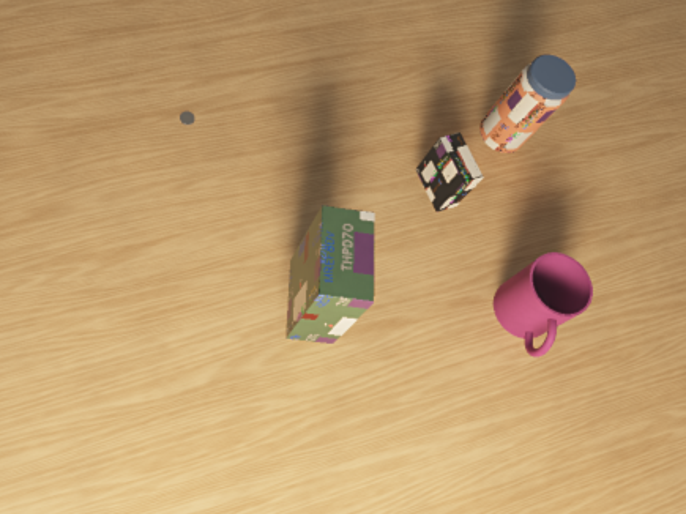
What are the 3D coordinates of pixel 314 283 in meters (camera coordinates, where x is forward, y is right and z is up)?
(0.803, -0.030, -0.026)

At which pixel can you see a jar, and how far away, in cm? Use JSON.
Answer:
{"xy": [527, 103], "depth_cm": 99.6}

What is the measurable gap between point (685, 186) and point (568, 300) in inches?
12.57

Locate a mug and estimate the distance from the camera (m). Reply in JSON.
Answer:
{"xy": [552, 289], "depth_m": 1.015}

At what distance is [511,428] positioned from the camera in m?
0.962

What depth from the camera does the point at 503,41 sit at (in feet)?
3.874

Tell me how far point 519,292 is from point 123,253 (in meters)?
0.471

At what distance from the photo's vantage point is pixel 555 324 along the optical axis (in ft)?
3.051

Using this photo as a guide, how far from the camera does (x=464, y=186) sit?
3.215 feet

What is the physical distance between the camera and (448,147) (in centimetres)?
97.7

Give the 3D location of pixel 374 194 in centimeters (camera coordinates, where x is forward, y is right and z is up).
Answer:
(102.7, 4.1, 8.2)

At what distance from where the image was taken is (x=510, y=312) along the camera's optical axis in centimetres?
97.8

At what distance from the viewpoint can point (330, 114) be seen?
1.054 metres

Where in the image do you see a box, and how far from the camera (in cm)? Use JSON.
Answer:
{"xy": [331, 275], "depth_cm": 78.8}

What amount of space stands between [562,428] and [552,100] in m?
0.399

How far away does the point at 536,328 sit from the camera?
969 mm
